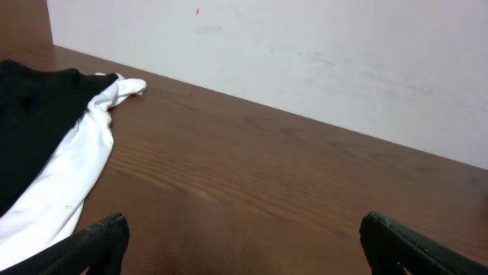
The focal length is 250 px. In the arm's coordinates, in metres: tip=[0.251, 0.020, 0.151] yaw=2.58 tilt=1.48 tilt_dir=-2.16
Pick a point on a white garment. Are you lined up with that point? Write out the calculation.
White garment: at (38, 222)
Spot straight below the gripper: below the picture
Error right in the picture ~ -0.162 m
Error up in the picture ~ 0.093 m
Picture right, in the arm's axes = (cos(yaw), sin(yaw)) = (cos(2.58), sin(2.58)) = (-0.846, 0.533)
Picture up, in the arm's axes = (-sin(yaw), cos(yaw)) = (-0.533, -0.846)
Move = error right * picture right + error up * picture up = -0.162 * (-0.846, 0.533) + 0.093 * (-0.533, -0.846) = (0.087, -0.165) m
Goal = tip + move = (0.251, 0.020) + (0.087, -0.165) = (0.338, -0.145) m
Length of the move = sqrt(0.087**2 + (-0.165)**2) = 0.187 m
Lined up (within 0.02 m)? 0.187 >= 0.02, so no
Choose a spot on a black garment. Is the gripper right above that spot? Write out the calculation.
Black garment: at (44, 98)
Spot straight below the gripper: below the picture
Error right in the picture ~ -0.282 m
Error up in the picture ~ 0.289 m
Picture right, in the arm's axes = (cos(yaw), sin(yaw)) = (cos(2.58), sin(2.58)) = (-0.846, 0.533)
Picture up, in the arm's axes = (-sin(yaw), cos(yaw)) = (-0.533, -0.846)
Move = error right * picture right + error up * picture up = -0.282 * (-0.846, 0.533) + 0.289 * (-0.533, -0.846) = (0.085, -0.395) m
Goal = tip + move = (0.251, 0.020) + (0.085, -0.395) = (0.336, -0.375) m
Length of the move = sqrt(0.085**2 + (-0.395)**2) = 0.404 m
Lined up (within 0.02 m)? 0.404 >= 0.02, so no
